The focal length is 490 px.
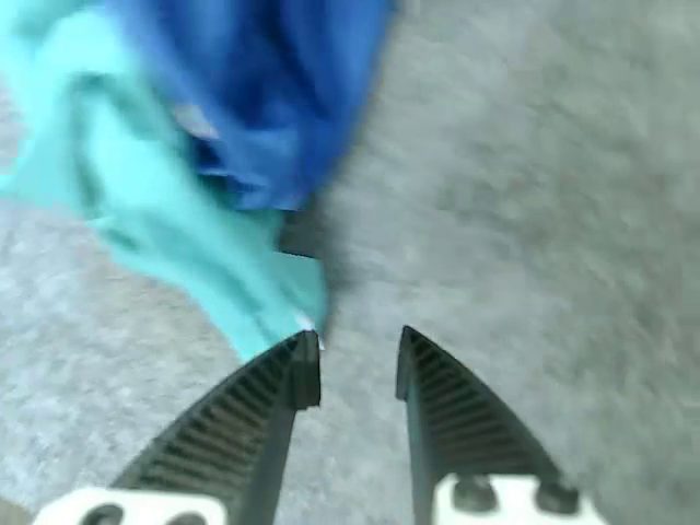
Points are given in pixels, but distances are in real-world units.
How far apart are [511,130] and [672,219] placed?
7.9 centimetres

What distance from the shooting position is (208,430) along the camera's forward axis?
3.65 inches

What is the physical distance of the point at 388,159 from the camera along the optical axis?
213mm

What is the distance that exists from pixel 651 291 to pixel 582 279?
0.030 meters

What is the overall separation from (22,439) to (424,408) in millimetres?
232

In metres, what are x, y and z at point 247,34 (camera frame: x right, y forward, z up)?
(-0.035, 0.174, 0.081)

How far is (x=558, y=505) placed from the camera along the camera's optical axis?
0.074 meters

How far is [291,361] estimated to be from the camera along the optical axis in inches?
4.66

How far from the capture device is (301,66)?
0.199 m

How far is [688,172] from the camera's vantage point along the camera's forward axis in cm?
20.7

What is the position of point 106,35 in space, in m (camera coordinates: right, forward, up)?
(-0.064, 0.132, 0.061)

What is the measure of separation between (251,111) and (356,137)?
51mm

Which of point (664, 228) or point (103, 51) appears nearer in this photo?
point (103, 51)

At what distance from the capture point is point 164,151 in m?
0.143

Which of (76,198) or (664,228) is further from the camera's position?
(664,228)

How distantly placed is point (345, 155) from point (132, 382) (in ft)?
0.478

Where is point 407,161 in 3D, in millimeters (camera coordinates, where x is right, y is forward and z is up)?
(25, 213, 45)

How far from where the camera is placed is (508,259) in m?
0.217

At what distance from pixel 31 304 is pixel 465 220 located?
0.204 m

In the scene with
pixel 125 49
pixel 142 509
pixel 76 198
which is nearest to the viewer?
pixel 142 509

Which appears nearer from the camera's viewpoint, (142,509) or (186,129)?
(142,509)

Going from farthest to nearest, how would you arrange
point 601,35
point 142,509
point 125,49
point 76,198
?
point 601,35
point 76,198
point 125,49
point 142,509

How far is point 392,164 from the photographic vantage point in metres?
0.214
